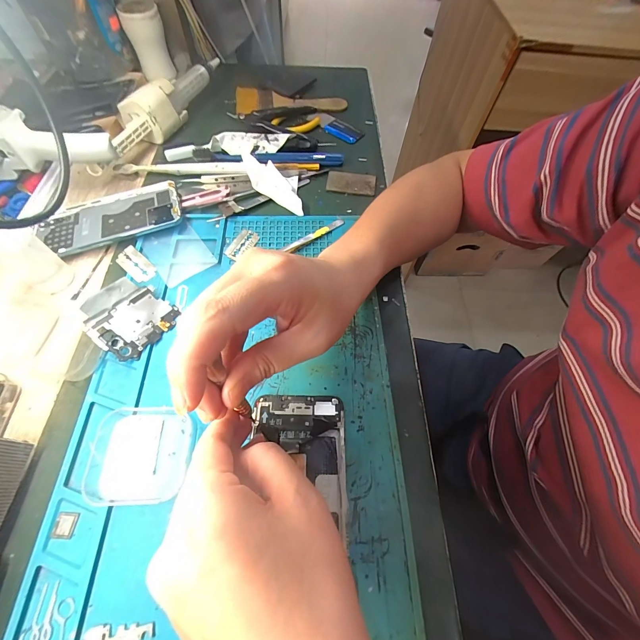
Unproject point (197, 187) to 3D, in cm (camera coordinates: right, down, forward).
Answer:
(-15.3, -16.5, 37.5)

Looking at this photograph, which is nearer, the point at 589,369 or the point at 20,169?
the point at 589,369

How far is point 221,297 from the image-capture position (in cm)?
13.2

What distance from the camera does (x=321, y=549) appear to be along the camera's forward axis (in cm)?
12.5

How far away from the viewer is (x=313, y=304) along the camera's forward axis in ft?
0.546

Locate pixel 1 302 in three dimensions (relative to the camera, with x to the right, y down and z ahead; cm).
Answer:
(-30.3, -1.7, 28.5)

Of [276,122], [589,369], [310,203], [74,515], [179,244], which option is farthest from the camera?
[276,122]

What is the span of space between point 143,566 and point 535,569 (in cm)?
40.2

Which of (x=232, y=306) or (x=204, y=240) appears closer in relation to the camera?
(x=232, y=306)

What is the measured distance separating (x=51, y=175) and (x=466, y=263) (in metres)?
1.291

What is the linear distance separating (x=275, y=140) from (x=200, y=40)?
0.268 metres

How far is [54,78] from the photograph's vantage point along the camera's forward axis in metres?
0.437

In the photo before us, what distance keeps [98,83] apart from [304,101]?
0.300 meters

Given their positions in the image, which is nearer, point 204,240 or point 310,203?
point 204,240

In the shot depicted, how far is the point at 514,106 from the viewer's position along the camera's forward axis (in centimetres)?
65.0

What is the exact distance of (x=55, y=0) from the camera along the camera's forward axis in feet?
1.218

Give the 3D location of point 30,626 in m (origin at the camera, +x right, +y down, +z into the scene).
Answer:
(-0.174, 0.184, 0.181)

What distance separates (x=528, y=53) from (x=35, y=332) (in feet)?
2.826

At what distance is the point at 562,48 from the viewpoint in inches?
22.53

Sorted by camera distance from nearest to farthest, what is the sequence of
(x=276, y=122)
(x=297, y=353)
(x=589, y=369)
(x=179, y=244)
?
(x=297, y=353)
(x=589, y=369)
(x=179, y=244)
(x=276, y=122)

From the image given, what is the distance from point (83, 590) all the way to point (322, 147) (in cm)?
47.3

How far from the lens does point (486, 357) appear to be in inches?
20.80

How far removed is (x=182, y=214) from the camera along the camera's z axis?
33.9 cm
